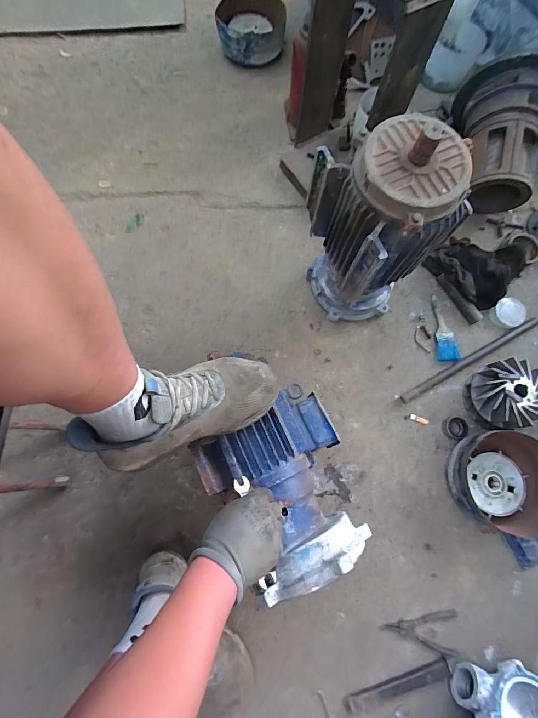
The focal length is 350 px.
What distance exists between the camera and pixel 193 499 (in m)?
0.70

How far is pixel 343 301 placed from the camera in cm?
75.4

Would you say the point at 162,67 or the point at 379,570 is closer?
the point at 379,570

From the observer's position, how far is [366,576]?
68.7cm

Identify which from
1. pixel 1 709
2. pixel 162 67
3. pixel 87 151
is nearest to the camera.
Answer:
pixel 1 709

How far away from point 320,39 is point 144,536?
3.321 feet

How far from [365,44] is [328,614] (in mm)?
1321

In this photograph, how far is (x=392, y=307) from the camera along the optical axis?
0.81m

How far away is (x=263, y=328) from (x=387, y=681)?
714 mm

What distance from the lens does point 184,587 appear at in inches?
14.80

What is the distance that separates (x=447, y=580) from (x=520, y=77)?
104.9 cm

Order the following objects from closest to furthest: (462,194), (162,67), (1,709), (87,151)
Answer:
(462,194)
(1,709)
(87,151)
(162,67)

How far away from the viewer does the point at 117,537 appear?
0.68 metres

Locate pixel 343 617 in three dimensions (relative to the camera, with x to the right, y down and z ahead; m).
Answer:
(0.144, 0.497, 0.669)

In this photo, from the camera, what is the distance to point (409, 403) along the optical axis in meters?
0.76

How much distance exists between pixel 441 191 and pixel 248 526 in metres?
0.49

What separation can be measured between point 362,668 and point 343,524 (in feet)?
1.05

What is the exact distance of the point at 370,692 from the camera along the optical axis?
0.63 m

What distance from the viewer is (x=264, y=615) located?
2.189 ft

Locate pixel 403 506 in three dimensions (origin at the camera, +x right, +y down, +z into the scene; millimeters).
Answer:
(276, 303, 715)

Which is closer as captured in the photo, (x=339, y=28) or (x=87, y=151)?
(x=339, y=28)

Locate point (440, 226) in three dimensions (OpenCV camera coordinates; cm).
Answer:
(23.2, -18.0, 47.4)
